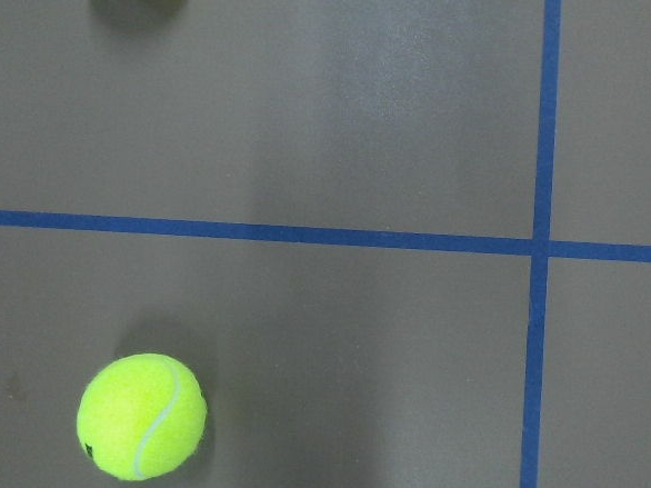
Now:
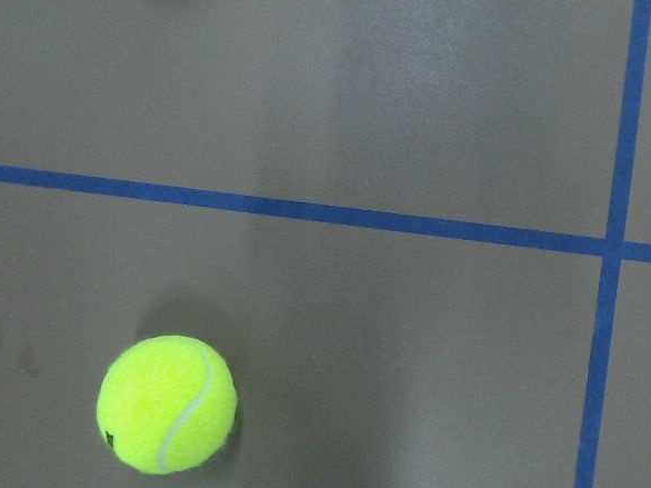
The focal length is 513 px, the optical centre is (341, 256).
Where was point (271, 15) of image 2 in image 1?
[219, 56]
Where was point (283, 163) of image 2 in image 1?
[238, 190]
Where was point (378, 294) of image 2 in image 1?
[331, 303]
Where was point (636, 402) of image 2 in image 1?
[571, 386]
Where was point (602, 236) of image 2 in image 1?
[530, 237]
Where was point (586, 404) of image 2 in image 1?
[526, 390]
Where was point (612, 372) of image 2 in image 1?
[548, 360]
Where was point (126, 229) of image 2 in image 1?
[98, 259]
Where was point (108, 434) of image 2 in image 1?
[87, 446]
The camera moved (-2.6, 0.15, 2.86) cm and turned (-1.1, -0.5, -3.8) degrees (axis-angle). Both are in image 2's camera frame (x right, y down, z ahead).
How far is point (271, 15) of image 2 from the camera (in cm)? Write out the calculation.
In image 1: (219, 56)
Lens distortion: small
Corrected for the turn = (219, 56) rotated by (1.1, 0.5, 3.8) degrees = (237, 37)
Shift in x = 237 - 271 = -34 px
Pixels from centre = 237 - 341 = -104 px
Depth = (focal length * move right - pixels from centre * move ahead) / shift = (513 * (-2.6) - (-104) * 2.86) / (-34) = (-1333.8 - (-297.44)) / (-34) = -1036.36 / (-34) = 30.5 cm
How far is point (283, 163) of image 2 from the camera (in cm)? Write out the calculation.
In image 1: (238, 190)
Lens distortion: small
Corrected for the turn = (238, 190) rotated by (1.1, 0.5, 3.8) degrees = (247, 174)
Shift in x = 247 - 283 = -36 px
Pixels from centre = 247 - 341 = -94 px
Depth = (focal length * move right - pixels from centre * move ahead) / shift = (513 * (-2.6) - (-94) * 2.86) / (-36) = (-1333.8 - (-268.84)) / (-36) = -1064.96 / (-36) = 29.6 cm
